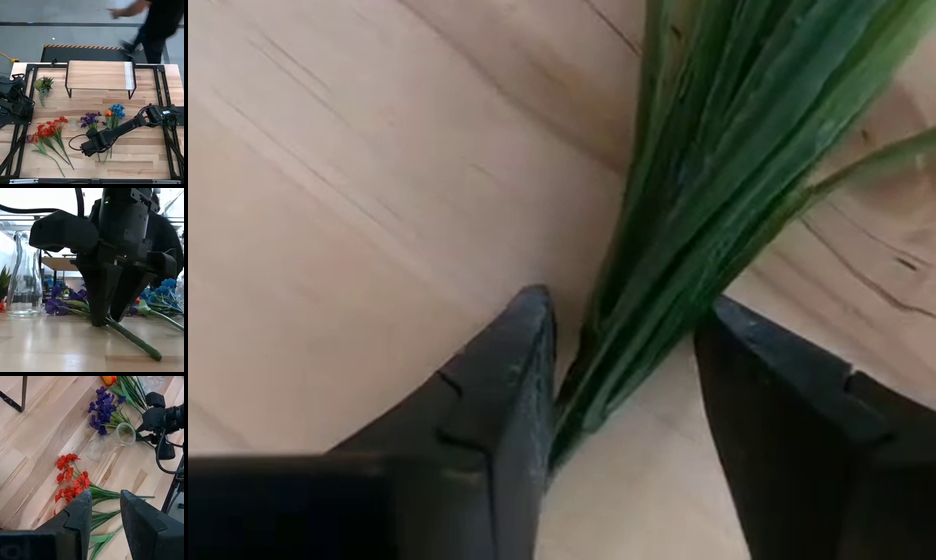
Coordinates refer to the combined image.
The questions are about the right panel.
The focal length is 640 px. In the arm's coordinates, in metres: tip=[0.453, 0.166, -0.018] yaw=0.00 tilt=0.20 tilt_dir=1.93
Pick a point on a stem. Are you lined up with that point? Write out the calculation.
Stem: pixel (618, 351)
Where the gripper would land: (634, 312)
Error right in the picture ≈ -0.003 m
Error up in the picture ≈ -0.001 m
Picture right, in the arm's axes = (cos(yaw), sin(yaw)) = (cos(0.00), sin(0.00)) = (1.000, 0.000)
Picture up, in the arm's axes = (-sin(yaw), cos(yaw)) = (0.000, 1.000)
Move = error right × picture right + error up × picture up = -0.003 × (1.000, 0.000) + (-0.001) × (0.000, 1.000) = (-0.003, -0.001) m
Target = tip + move = (0.453, 0.166) + (-0.003, -0.001) = (0.450, 0.165) m
Length of the move = √((-0.003)² + (-0.001)²) = 0.003 m
Lined up (within 0.02 m)? 0.003 < 0.02, so yes
